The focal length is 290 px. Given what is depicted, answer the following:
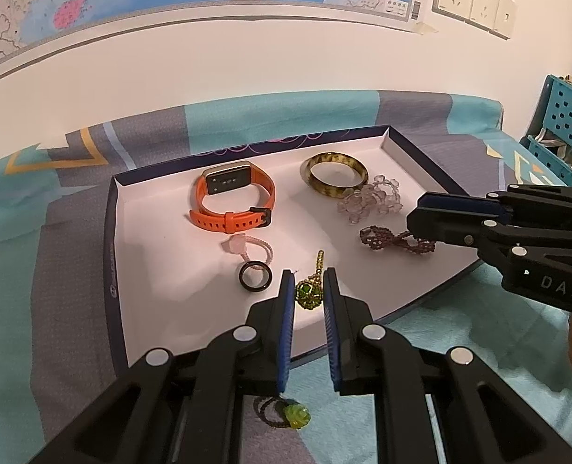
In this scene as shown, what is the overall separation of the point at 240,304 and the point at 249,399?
63 mm

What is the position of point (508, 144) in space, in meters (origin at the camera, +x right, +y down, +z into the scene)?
(0.399, -0.150, 0.383)

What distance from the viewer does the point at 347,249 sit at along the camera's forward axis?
219 millimetres

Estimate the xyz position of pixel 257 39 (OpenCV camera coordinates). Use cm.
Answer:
(-3.5, -20.6, 25.7)

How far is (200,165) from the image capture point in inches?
9.62

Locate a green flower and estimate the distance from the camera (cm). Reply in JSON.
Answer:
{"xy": [291, 414], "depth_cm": 13.2}

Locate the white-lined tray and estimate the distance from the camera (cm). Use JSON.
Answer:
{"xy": [111, 230], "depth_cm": 18.7}

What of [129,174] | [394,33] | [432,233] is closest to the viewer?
[432,233]

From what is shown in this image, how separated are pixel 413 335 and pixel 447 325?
0.031 metres

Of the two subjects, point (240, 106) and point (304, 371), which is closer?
point (304, 371)

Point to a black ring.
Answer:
[252, 275]

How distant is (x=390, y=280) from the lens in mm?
201

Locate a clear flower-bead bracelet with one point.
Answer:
(368,200)

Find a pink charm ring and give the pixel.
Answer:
[247, 249]

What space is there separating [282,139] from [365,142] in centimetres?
10.2

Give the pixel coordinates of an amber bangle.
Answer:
[335, 177]

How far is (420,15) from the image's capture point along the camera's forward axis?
28.2 cm

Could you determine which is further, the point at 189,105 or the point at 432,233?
the point at 189,105

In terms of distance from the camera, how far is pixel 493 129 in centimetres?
43.5

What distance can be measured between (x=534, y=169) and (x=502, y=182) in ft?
0.445

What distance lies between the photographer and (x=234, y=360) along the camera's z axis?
0.237 ft

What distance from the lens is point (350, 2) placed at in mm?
251

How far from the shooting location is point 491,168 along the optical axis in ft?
1.053
